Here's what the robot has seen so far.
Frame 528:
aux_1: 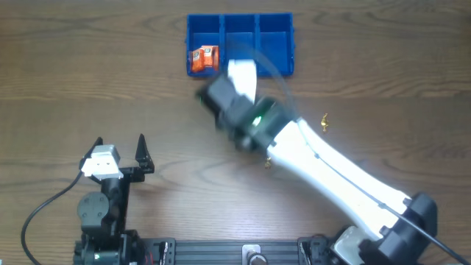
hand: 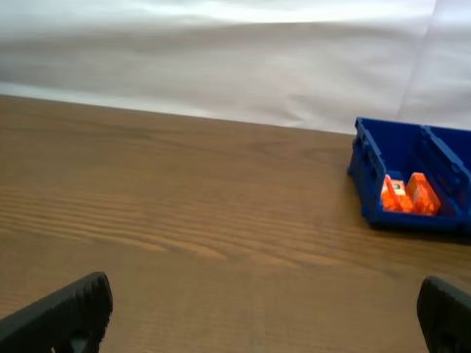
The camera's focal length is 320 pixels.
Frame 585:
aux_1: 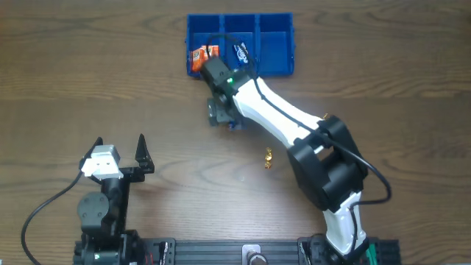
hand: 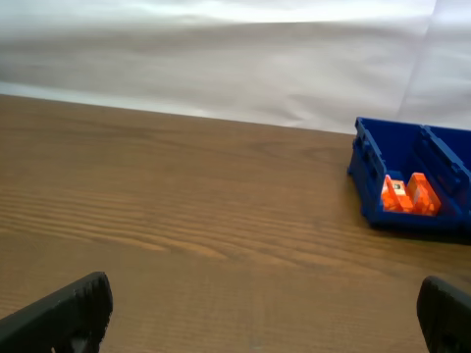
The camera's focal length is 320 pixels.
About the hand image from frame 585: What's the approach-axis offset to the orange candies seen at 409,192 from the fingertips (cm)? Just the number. 30
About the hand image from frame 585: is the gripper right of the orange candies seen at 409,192 no
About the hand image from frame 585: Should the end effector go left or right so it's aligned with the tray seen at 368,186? right
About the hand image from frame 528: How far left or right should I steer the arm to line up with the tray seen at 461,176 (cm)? right by 21
